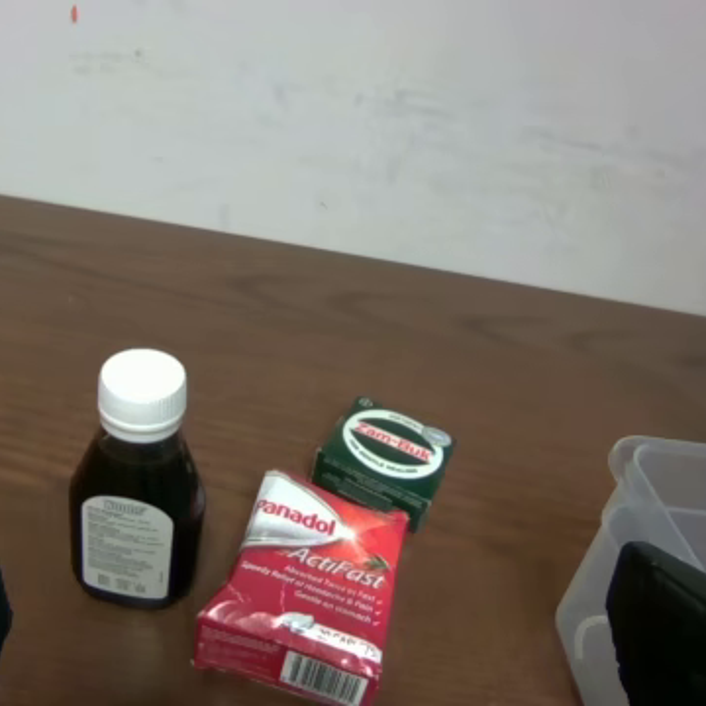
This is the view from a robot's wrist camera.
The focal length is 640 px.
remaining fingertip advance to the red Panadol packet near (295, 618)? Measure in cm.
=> 9.8 cm.
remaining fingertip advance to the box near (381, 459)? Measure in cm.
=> 20.2 cm.
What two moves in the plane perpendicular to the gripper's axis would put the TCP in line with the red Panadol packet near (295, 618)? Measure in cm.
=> Right by 0.1 cm, then down by 12.0 cm.
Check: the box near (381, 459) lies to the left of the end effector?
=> No.
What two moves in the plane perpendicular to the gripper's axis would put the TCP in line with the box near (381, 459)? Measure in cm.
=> Right by 4.6 cm, then down by 12.3 cm.
